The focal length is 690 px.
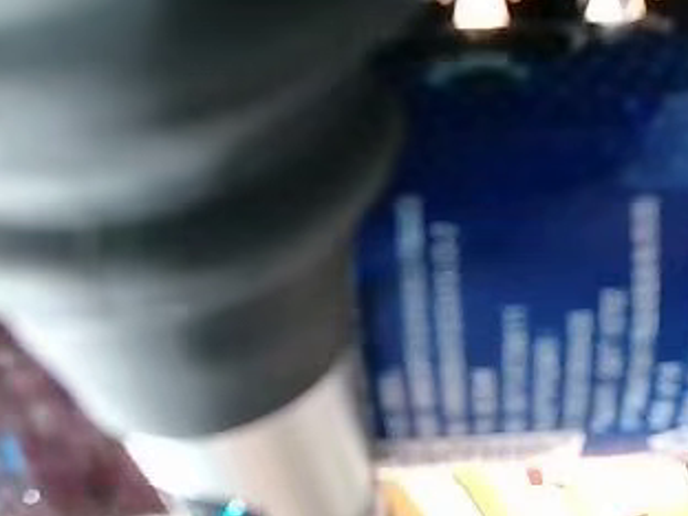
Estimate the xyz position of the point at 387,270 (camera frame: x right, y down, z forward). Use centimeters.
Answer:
(0.4, 0.1, 6.9)

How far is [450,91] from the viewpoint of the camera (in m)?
0.071

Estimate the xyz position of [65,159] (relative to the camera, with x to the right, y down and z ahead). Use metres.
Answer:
(-0.019, -0.007, 0.053)

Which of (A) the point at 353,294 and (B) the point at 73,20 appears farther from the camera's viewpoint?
(A) the point at 353,294

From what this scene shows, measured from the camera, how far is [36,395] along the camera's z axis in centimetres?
7.9

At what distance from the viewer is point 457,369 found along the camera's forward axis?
0.238 feet

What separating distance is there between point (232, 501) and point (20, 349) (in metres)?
0.027

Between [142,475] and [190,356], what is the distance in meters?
0.025

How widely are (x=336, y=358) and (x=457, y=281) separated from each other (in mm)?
15

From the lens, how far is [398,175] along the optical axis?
0.222 feet

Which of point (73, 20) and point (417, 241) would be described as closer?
point (73, 20)

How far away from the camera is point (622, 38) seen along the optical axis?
7.3cm

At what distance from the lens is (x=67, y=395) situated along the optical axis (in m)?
0.083

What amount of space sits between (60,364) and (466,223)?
1.59 inches

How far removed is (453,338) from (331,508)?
1.00 inches

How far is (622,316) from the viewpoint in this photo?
67mm

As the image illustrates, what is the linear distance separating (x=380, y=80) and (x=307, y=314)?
24mm

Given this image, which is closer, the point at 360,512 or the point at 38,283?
the point at 38,283

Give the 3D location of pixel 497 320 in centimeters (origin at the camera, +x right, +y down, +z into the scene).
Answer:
(1.6, 0.6, 6.9)

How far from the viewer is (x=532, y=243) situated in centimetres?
6.7

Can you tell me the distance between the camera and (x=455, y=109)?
0.070 metres
